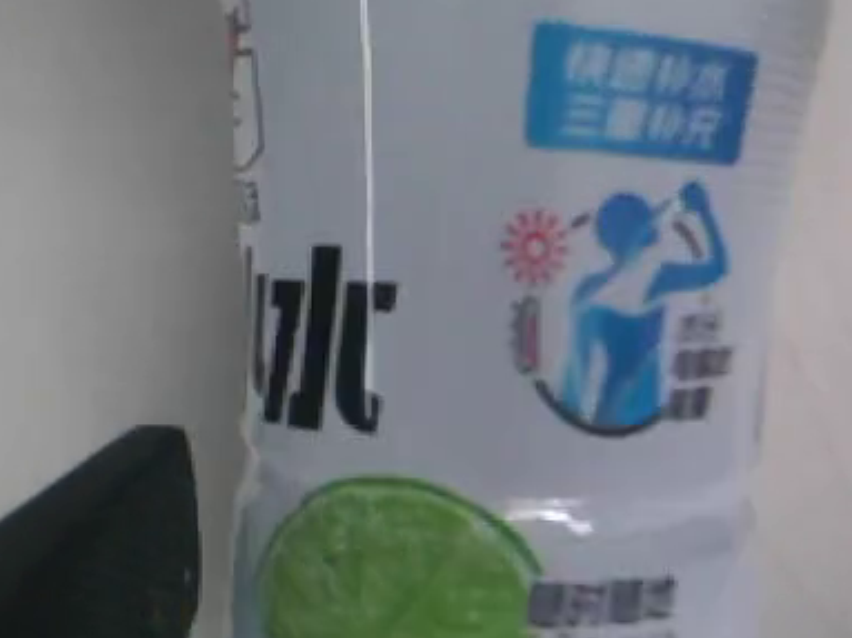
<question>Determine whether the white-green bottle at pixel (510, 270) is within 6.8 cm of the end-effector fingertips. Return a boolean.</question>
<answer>True</answer>
